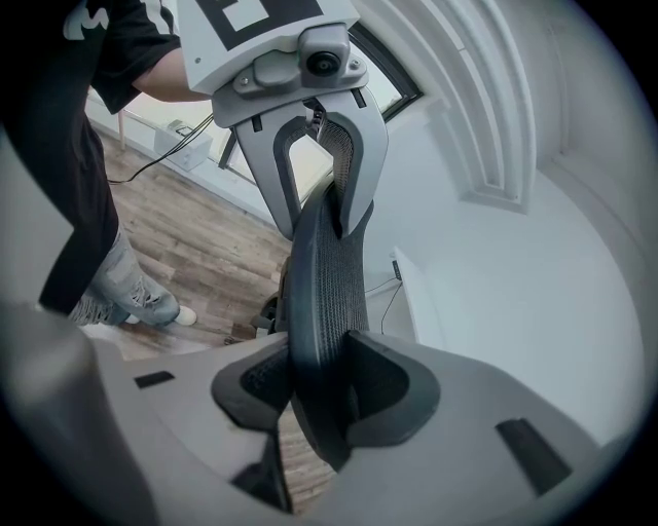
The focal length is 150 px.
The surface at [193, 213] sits 101.2 cm from the camera.
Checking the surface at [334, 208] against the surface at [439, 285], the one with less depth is the surface at [334, 208].
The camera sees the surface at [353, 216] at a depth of 11.0 cm.
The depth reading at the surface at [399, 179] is 125.5 cm.
